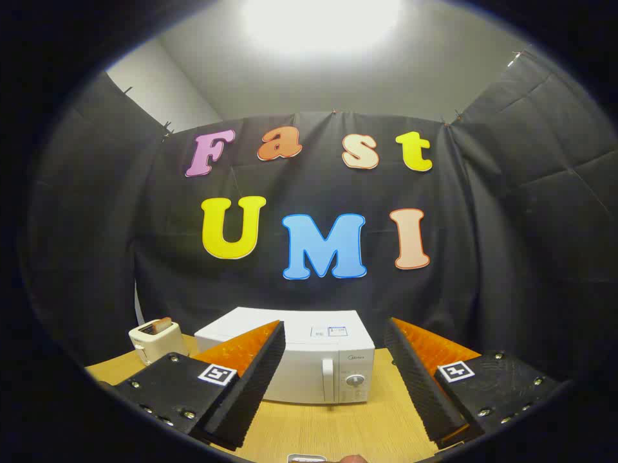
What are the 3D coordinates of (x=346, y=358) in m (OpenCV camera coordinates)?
(0.064, 0.281, 0.332)

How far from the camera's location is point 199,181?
0.968 m

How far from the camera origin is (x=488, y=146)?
59.9 cm

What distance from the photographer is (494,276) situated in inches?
20.88

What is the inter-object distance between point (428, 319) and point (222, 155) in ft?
4.455

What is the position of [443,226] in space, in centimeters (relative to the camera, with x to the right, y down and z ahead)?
(59.4, -3.4, 80.4)

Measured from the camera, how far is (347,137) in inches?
38.11

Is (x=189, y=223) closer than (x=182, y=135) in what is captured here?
Yes

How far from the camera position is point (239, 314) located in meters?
0.565

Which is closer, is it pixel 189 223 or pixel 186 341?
pixel 186 341

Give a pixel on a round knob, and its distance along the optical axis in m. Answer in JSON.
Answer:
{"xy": [355, 381], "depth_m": 0.321}

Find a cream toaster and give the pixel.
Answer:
(156, 341)

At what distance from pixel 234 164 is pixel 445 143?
3.690 ft

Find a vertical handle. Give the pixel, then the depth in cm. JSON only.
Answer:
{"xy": [327, 379], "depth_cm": 31.0}

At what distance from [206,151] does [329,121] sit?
0.706 meters

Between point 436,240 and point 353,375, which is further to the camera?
point 436,240

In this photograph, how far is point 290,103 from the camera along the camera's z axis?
200.8 cm

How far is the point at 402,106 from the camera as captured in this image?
176.6cm

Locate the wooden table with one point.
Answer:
(331, 427)

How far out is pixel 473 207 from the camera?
70.4 cm

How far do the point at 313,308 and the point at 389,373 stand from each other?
425 mm
